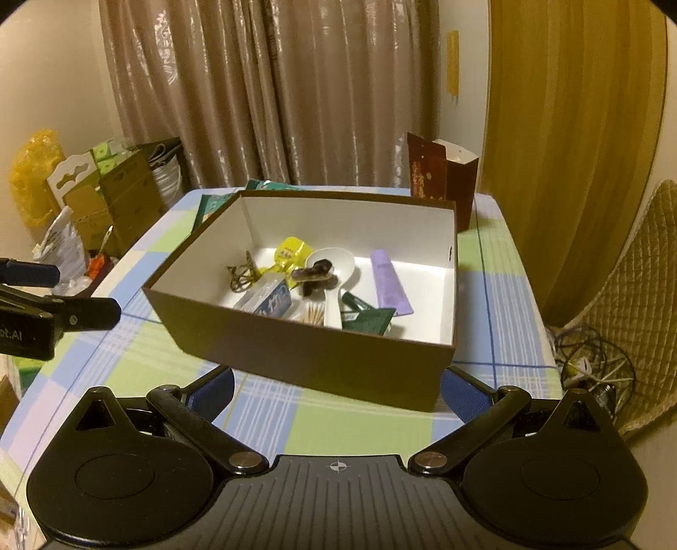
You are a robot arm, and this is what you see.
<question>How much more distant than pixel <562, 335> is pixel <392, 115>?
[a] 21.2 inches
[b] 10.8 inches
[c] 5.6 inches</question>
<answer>a</answer>
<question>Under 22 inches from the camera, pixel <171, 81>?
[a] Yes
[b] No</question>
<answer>b</answer>
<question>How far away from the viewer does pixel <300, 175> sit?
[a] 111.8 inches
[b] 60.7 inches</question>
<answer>b</answer>
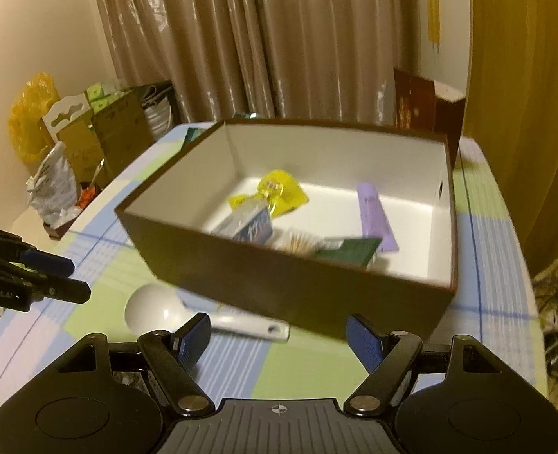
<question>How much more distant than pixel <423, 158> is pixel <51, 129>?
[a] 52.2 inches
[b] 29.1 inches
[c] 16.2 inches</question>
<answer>b</answer>
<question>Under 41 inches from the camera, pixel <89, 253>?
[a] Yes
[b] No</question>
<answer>a</answer>
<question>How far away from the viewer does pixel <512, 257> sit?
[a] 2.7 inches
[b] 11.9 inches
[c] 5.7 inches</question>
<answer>b</answer>
